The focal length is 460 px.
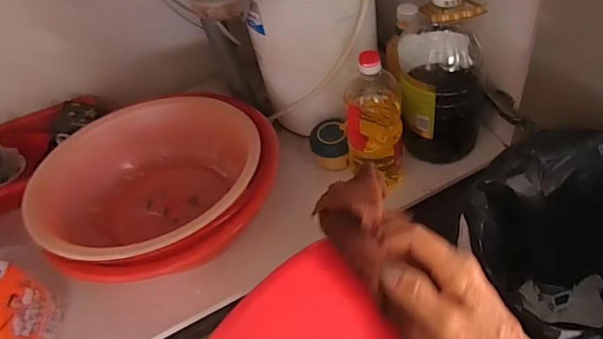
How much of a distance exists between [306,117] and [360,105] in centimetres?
21.8

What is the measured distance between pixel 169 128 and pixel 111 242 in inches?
7.97

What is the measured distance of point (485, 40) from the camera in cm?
75.7

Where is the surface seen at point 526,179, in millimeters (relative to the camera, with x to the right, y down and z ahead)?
(263, 14, 509)

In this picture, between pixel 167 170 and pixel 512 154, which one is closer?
pixel 512 154

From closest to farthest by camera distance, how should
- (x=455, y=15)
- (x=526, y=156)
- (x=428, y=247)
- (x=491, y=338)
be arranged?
(x=491, y=338)
(x=428, y=247)
(x=526, y=156)
(x=455, y=15)

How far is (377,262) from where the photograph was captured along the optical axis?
320mm

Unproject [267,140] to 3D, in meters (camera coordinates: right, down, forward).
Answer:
(-0.050, -0.049, 0.781)

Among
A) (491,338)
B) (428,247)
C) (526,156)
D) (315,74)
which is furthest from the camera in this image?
(315,74)

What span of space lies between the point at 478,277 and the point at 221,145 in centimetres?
65.2

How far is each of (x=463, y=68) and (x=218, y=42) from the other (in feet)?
1.595

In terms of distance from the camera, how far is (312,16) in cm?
76.1

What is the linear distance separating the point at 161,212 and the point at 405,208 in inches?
16.56

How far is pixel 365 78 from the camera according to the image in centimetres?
70.1

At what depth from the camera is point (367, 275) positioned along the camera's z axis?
0.321m

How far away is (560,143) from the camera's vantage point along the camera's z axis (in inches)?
20.30

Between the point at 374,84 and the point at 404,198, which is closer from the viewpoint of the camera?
the point at 374,84

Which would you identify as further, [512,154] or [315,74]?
[315,74]

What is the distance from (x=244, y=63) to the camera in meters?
0.980

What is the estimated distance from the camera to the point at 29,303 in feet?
2.416

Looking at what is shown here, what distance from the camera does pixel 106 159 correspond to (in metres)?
0.850

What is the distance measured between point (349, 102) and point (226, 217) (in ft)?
0.824

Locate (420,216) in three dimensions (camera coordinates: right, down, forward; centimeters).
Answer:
(22.3, 8.7, 85.1)
